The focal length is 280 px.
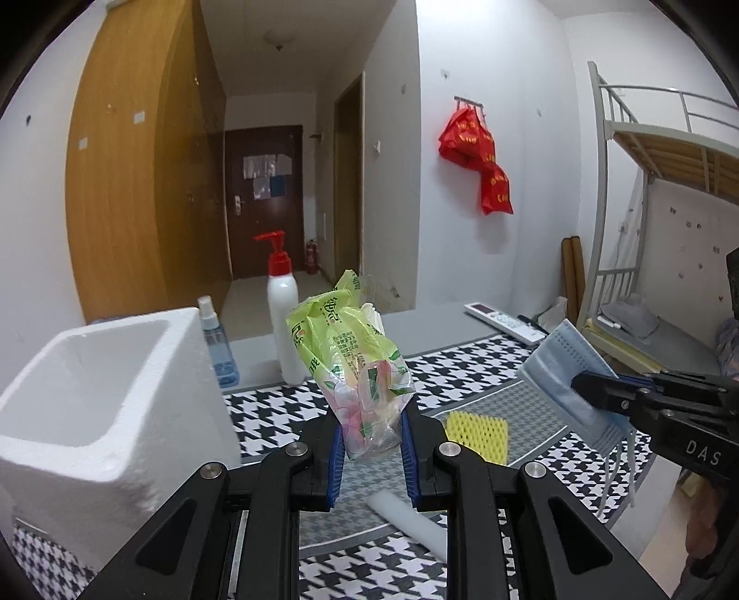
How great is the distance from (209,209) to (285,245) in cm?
145.0

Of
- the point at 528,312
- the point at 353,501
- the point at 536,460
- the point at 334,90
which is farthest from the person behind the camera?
the point at 334,90

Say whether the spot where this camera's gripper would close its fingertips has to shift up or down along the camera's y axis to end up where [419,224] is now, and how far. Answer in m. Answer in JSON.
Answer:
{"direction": "up", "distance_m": 0.515}

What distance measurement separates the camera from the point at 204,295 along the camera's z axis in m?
1.911

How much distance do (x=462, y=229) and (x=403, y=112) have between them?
0.744m

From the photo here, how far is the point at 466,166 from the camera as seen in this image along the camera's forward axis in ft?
4.131

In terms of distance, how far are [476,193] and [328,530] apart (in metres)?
1.598

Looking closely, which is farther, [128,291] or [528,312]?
[528,312]

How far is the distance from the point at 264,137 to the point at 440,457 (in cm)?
399.3

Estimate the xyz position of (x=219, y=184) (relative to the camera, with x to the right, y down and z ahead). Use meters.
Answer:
(-1.798, -1.610, 2.734)

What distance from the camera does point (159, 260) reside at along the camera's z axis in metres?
1.034

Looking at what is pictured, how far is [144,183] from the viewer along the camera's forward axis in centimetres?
86.4

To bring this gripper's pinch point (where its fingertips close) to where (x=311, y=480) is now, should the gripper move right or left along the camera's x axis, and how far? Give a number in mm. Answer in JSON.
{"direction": "left", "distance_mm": 17}

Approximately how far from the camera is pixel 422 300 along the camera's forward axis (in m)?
1.522

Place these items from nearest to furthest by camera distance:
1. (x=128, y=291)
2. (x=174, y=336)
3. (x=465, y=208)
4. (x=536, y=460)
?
(x=174, y=336)
(x=536, y=460)
(x=128, y=291)
(x=465, y=208)

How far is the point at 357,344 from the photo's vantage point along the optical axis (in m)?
0.112

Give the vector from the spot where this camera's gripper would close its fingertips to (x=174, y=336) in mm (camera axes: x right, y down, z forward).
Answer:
(-130, -25, 24)

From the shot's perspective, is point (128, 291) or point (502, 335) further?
point (128, 291)

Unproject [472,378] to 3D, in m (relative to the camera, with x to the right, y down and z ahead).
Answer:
(0.144, 0.082, 0.383)

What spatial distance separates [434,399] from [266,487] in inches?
12.11

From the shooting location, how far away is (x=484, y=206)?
1.380m

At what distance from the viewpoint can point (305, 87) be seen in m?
2.676

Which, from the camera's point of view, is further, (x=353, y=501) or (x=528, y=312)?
(x=528, y=312)

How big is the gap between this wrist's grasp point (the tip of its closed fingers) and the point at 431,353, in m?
0.333

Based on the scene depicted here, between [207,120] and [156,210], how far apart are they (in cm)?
159.0

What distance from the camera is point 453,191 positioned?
4.348 ft

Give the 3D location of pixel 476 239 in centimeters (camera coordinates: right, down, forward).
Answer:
(59.3, -46.1, 149.3)
